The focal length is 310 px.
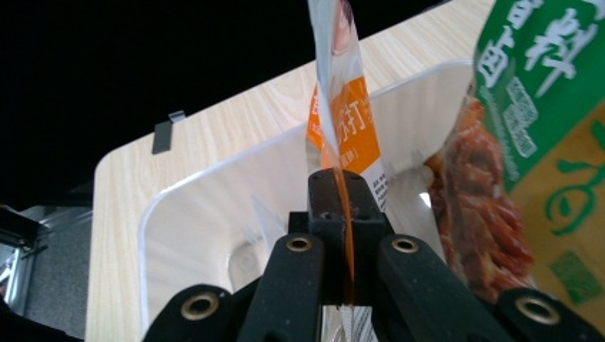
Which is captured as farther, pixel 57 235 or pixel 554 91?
pixel 57 235

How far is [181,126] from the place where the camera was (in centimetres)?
36.1

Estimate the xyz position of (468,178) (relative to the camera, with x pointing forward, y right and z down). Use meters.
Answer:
(0.163, 0.088, 0.004)

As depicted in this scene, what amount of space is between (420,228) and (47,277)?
129.7 cm

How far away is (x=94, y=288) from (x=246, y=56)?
660mm

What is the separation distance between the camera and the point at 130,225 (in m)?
0.301

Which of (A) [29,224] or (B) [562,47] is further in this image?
(A) [29,224]

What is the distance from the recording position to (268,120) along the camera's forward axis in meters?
0.334

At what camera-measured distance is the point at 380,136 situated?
0.735 ft

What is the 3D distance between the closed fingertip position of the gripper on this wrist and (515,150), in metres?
0.080

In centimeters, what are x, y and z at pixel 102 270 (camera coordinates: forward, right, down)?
(28.1, -18.3, 9.1)

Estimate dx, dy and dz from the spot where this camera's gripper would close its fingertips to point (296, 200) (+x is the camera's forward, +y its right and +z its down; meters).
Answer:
(0.131, -0.014, 0.016)

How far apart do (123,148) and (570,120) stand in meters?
0.395

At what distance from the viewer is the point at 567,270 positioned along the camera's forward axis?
10.1 cm

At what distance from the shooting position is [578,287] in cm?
9.7

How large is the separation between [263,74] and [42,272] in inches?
40.44

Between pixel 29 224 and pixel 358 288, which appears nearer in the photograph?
pixel 358 288

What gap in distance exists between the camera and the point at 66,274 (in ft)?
3.408

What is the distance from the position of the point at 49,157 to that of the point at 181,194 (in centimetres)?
98.4

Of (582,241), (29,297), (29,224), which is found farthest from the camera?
(29,224)

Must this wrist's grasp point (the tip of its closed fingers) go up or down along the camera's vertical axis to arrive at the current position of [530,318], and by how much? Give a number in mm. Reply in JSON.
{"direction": "down", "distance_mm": 18}

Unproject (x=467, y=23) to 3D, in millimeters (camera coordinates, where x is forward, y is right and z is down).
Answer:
(342, 183, -164)

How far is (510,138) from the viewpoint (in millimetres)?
129

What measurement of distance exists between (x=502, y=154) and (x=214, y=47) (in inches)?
29.53

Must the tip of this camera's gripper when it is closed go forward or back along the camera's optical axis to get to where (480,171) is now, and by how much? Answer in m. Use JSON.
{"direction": "forward", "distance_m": 0.040}

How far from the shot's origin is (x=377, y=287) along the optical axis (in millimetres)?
73

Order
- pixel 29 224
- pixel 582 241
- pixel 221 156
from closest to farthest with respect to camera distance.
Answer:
pixel 582 241
pixel 221 156
pixel 29 224
